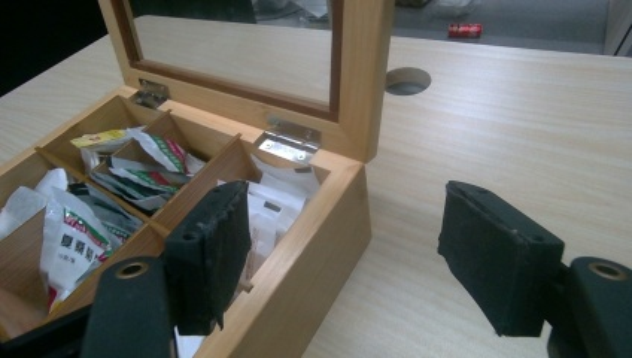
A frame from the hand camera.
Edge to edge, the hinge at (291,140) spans 20 mm.
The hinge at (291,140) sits 185 mm from the camera.
